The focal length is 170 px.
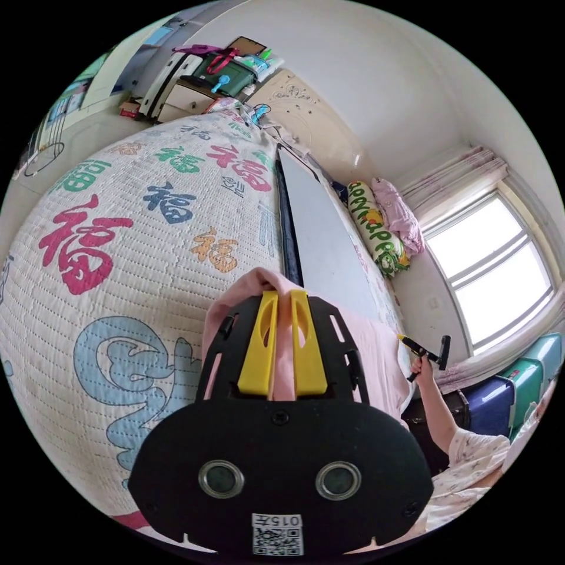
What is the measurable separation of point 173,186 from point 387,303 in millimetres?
1402

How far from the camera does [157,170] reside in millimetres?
216

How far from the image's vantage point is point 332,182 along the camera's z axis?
1886 millimetres

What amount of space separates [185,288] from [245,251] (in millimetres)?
137

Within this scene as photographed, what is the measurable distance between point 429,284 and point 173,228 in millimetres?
2200

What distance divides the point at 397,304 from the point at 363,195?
1.324 metres

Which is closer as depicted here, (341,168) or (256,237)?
(256,237)

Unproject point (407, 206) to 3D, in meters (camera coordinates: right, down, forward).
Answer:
(1.526, -1.032, 1.569)

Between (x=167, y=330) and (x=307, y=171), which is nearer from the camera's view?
(x=167, y=330)

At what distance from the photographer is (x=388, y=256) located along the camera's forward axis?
1.450 meters

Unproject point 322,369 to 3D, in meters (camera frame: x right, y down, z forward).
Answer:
(0.017, 0.036, 0.069)

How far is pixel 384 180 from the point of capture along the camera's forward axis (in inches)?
61.34

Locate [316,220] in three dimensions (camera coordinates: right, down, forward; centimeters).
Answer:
(12.2, -26.7, 61.0)

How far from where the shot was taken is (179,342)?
0.531 feet

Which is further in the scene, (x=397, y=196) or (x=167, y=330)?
(x=397, y=196)

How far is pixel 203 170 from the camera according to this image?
0.311 m

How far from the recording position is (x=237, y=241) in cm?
29.1

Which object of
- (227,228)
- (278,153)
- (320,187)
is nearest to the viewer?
(227,228)

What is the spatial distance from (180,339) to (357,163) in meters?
2.669

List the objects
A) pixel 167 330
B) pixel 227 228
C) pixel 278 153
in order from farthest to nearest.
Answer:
pixel 278 153 → pixel 227 228 → pixel 167 330

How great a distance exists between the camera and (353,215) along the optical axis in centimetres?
170.1

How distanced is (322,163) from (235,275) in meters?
2.300

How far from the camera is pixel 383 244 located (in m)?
1.365
